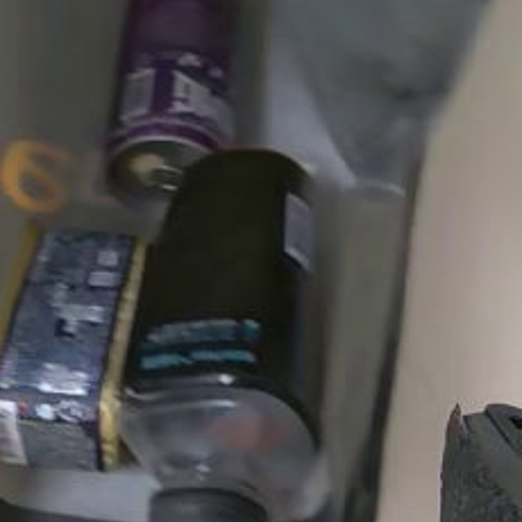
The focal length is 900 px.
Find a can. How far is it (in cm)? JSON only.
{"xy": [171, 116], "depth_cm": 36.3}
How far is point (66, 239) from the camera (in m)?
0.35
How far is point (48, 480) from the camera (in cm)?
34.2
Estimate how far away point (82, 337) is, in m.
0.32
